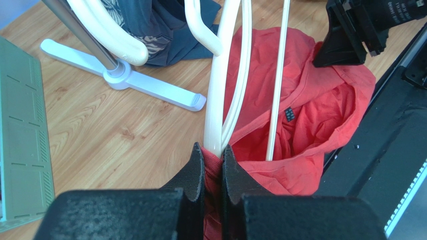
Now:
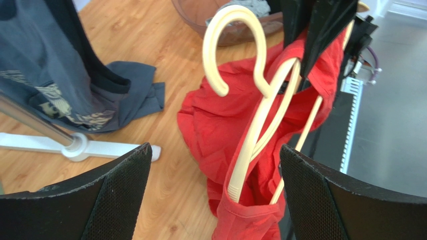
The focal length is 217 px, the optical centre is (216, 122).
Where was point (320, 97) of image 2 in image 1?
moved
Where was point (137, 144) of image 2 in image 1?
[181, 88]
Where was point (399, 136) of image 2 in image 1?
out of view
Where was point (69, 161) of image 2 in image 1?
[108, 86]
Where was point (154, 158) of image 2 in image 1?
[196, 108]
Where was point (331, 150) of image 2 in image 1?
[406, 158]
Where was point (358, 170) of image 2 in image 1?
out of view
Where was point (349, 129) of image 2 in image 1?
out of view
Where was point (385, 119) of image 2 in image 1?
out of view
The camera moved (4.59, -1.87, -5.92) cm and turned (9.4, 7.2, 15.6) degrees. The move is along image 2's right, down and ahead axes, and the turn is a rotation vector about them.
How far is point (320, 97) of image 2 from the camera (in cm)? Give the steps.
Match in image 1: it moved, so can't triangulate
Depth ≈ 24.5 cm
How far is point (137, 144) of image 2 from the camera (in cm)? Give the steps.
Match in image 1: (181, 88)
Lens distortion: small
Without the rotation = (181, 88) rotated by (-9.4, -7.2, -15.6) degrees = (150, 138)
Parallax in x = 150 - 137 = 13 px
Pixels from centre = 150 - 216 = -66 px
Depth = (focal length * move right - pixels from centre * move ahead) / parallax = (217 * 4.59 - (-66) * (-5.92)) / 13 = (996.03 - 390.72) / 13 = 605.31 / 13 = 46.6 cm
